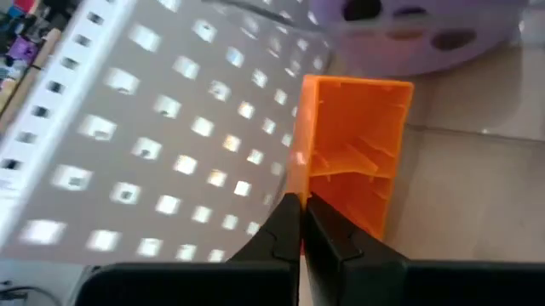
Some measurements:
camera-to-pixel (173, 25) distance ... 11.4 cm.
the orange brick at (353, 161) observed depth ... 11.4 cm.
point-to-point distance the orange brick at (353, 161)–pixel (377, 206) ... 2.1 cm.
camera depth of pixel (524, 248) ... 10.3 cm.
